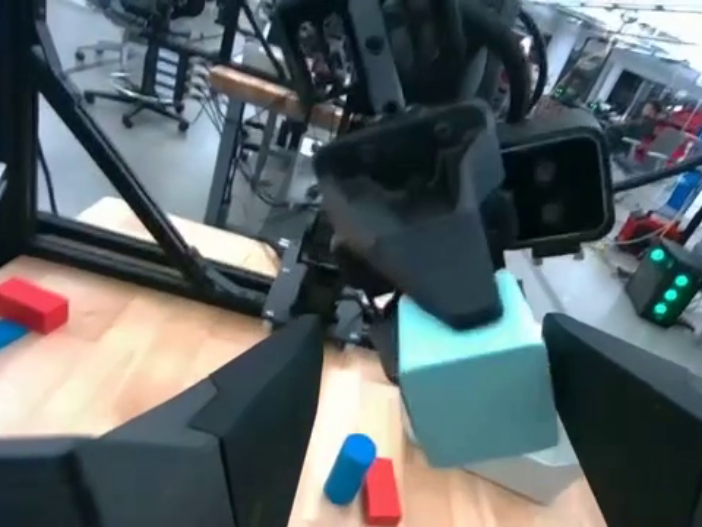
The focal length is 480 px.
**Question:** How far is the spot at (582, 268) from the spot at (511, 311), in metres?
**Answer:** 3.783

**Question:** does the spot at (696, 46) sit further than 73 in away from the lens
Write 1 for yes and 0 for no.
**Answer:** 1

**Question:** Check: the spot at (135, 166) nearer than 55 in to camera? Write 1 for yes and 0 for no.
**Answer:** 0

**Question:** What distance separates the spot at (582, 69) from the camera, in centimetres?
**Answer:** 467.2

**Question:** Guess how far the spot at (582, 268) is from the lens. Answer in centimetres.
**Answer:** 346.0

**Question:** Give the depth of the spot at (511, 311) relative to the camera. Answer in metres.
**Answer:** 0.101

